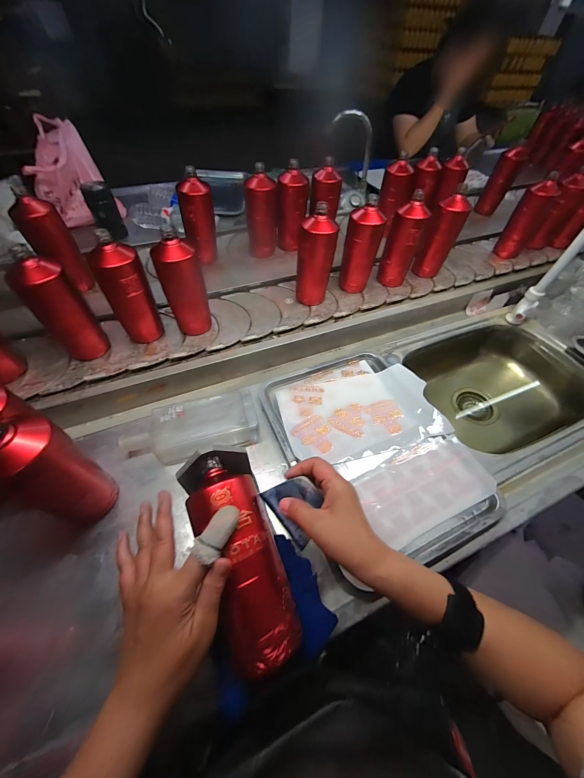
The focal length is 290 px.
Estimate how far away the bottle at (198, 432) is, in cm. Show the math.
Edge pixels: (119, 447), (256, 413)
Actual size ≈ 24.0 cm
Size in pixels = √((256 − 119)² + (447 − 413)²) = 141 px
Distance from the camera = focal length × actual size / size in pixels = 290 × 24.0 / 141 = 49.4 cm
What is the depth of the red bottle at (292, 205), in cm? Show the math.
Edge pixels: (292, 159), (292, 251)
Actual size ≈ 25.4 cm
Size in pixels = 251 − 159 = 92 px
Distance from the camera = focal length × actual size / size in pixels = 290 × 25.4 / 92 = 80.1 cm
